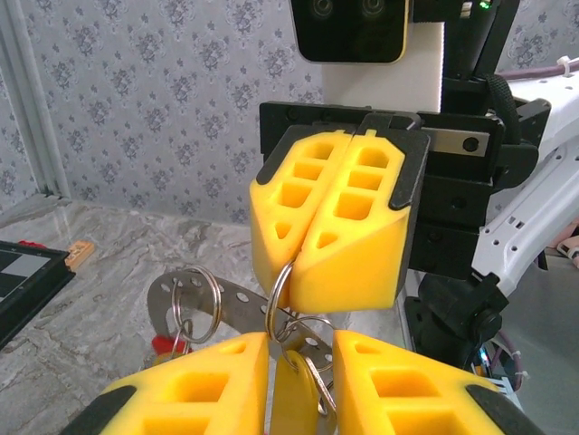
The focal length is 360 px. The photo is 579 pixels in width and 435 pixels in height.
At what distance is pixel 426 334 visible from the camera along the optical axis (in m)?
0.442

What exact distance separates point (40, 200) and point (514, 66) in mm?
917

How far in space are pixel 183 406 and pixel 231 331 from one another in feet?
1.438

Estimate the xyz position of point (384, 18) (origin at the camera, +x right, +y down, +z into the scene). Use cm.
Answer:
(3.2, -6.9, 12.3)

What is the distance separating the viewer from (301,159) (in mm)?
121

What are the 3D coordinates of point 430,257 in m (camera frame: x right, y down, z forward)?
(0.060, 0.018, 0.157)

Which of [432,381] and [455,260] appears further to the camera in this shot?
[455,260]

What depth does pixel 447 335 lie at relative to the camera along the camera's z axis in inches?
16.37

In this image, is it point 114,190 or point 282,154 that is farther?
point 114,190

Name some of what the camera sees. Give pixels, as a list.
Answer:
- keyring (270, 307)
- perforated metal strip (237, 294)

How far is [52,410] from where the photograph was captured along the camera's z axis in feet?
1.201

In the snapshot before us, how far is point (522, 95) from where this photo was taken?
0.884 ft

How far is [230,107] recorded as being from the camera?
2.184 ft

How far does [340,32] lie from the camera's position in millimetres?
130

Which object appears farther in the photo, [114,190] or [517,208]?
[114,190]

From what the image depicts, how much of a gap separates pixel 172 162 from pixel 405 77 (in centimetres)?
66.9

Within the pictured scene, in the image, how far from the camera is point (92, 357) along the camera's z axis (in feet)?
1.386

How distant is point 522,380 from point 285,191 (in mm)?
499
